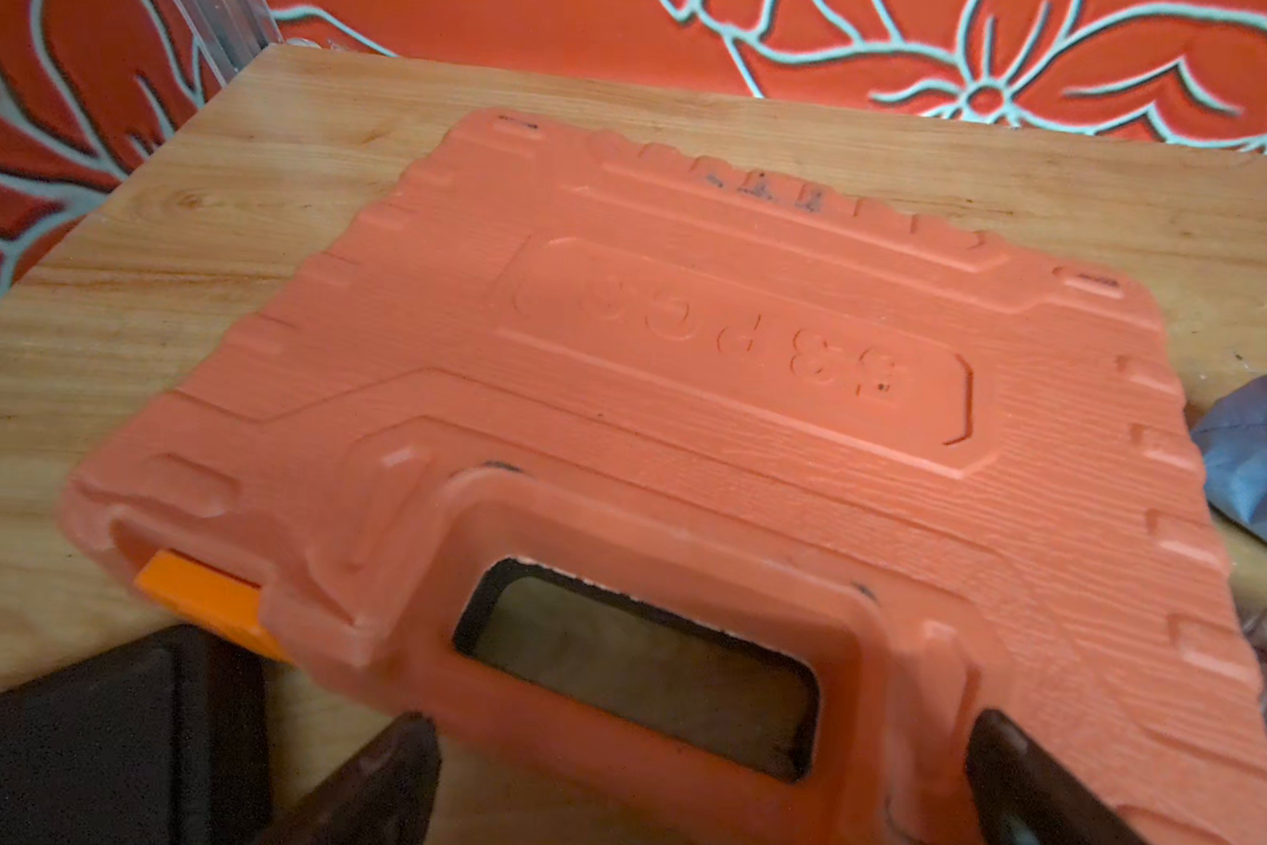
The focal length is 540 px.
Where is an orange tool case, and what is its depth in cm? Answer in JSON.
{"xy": [748, 399], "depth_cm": 14.3}
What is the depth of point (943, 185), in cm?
31.6
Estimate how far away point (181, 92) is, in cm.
33.1
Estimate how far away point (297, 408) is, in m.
0.132
